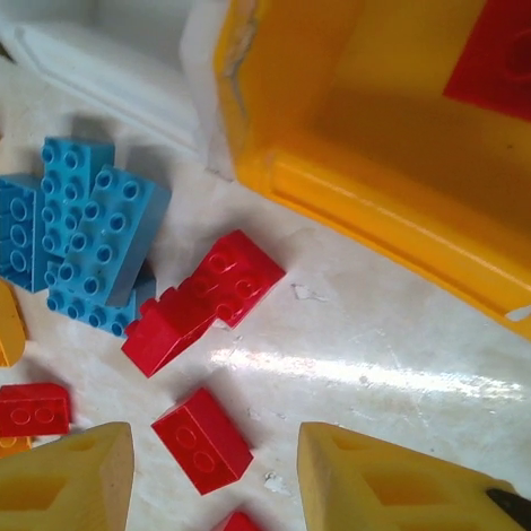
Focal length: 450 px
Q: After trading the spots of the glossy red brick at pixel (35,409) and the red lego at pixel (196,429), which way would the red lego at pixel (196,429) have moved in the picture, left or right?
A: Left
Q: If the glossy red brick at pixel (35,409) slid steadily leftward across the picture while the red lego at pixel (196,429) stayed put, would their side-to-side gap shrink at first?
A: No
